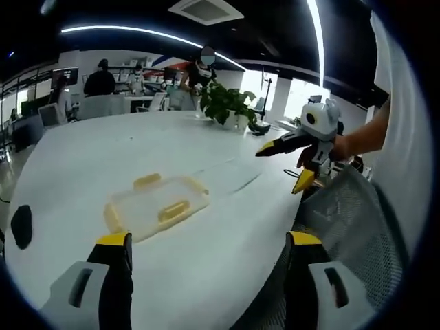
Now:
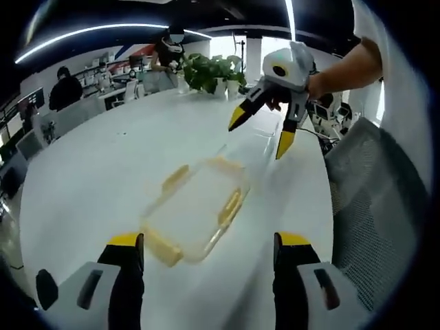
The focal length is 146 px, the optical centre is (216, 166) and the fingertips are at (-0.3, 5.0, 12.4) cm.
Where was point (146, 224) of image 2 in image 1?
[111, 205]
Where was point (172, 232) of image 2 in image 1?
[127, 217]
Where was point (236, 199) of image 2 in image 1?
[180, 208]
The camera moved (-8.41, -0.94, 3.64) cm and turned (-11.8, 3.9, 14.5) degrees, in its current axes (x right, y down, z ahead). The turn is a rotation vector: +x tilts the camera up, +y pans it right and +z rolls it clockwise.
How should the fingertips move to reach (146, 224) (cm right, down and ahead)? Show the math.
Match in image 1: (111, 205)
Lens distortion: too large to triangulate
Estimated depth ~ 17.9 cm
Right of the camera ~ -9.9 cm
Down from the camera ~ 8.2 cm
From the fingertips = (right, down, depth) - fingertips = (-9.9, 8.2, 17.9) - (-0.3, 5.0, 12.4) = (-9.6, 3.2, 5.5) cm
Would the fingertips close on that exact spot? no
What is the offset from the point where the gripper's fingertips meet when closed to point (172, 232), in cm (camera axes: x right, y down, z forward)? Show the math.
Match in image 1: (127, 217)
Lens distortion: too large to triangulate
Estimated depth ~ 17.3 cm
Right of the camera ~ -5.8 cm
Down from the camera ~ 8.7 cm
From the fingertips = (right, down, depth) - fingertips = (-5.8, 8.7, 17.3) - (-0.3, 5.0, 12.4) = (-5.5, 3.7, 4.9) cm
Would the fingertips close on that exact spot? no
